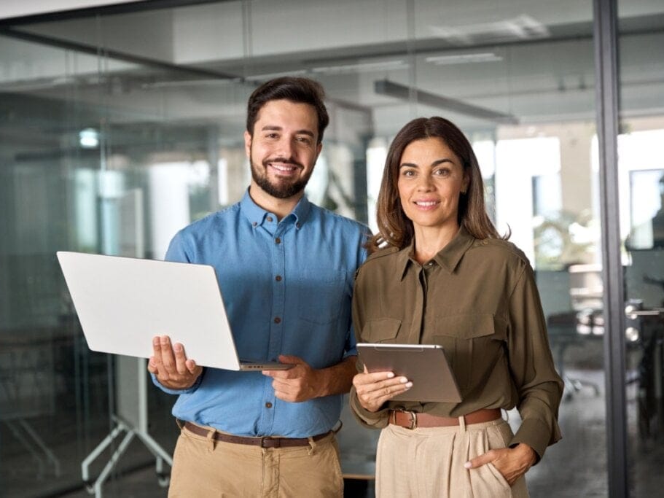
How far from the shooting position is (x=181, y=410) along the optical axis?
7.96 ft

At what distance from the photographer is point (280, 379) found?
2.23 m

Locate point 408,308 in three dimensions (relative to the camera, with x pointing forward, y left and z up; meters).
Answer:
(2.22, -0.17, -0.13)

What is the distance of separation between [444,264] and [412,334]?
0.17 metres

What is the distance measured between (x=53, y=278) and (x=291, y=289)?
2972mm

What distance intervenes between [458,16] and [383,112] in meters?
0.51

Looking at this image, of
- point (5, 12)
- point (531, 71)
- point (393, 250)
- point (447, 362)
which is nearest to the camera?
point (447, 362)

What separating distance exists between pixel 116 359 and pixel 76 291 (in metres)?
2.83

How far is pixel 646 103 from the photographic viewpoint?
13.3 ft

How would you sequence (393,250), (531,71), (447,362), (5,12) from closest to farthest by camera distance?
(447,362) < (393,250) < (531,71) < (5,12)

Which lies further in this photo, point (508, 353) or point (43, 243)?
point (43, 243)

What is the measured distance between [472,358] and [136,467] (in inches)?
123

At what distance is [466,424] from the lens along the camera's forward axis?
214 cm

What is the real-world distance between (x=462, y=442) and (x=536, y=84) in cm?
235

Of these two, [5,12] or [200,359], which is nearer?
[200,359]

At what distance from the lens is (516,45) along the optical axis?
4157 millimetres

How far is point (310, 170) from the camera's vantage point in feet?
7.91

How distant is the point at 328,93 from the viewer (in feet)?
14.5

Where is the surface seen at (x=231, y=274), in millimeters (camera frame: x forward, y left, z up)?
(2441, 244, -62)

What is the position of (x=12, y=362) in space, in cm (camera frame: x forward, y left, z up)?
(518, 165, -59)

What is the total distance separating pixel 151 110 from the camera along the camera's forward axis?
4.82 meters

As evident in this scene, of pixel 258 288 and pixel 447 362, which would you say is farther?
pixel 258 288

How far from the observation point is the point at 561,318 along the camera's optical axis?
4104 millimetres
